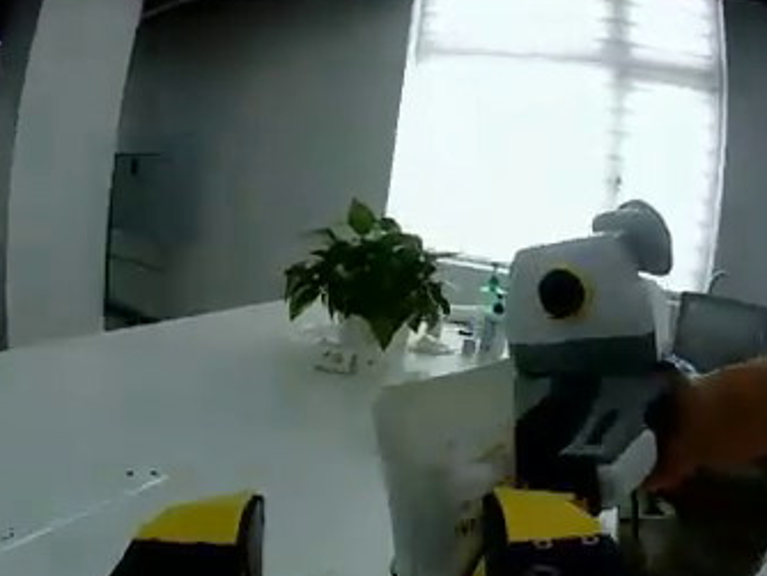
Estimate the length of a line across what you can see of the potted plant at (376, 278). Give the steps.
Real size ≈ 26.9 cm
Edges: (338, 322), (415, 235)
Apparent size = √((415 - 338)² + (322 - 235)²) = 116 px
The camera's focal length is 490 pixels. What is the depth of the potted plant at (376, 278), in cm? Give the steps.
Depth = focal length × real size / apparent size = 490 × 26.9 / 116 = 113.6 cm
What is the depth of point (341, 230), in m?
1.26
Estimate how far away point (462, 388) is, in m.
0.13
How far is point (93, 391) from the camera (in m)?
0.77
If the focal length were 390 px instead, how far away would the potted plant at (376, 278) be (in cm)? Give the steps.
Depth = focal length × real size / apparent size = 390 × 26.9 / 116 = 90.4 cm
